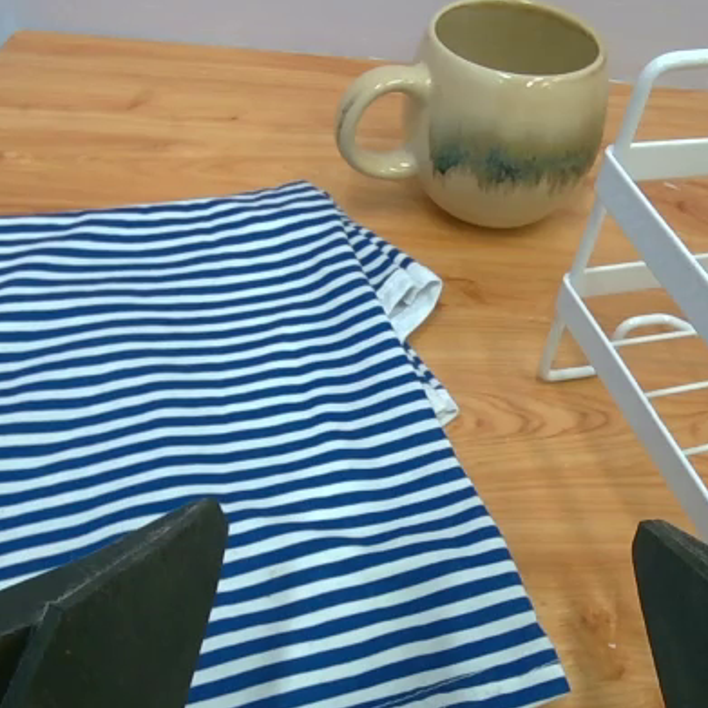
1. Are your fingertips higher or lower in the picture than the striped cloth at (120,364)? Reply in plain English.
In the picture, the fingertips appear lower than the striped cloth at (120,364).
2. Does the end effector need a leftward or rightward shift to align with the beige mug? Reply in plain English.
Right, I think.
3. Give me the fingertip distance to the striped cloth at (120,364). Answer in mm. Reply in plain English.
About 185 mm.
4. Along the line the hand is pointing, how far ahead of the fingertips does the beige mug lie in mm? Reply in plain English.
233 mm.
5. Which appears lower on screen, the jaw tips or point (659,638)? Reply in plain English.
In the camera image, point (659,638) appears lower than the jaw tips.
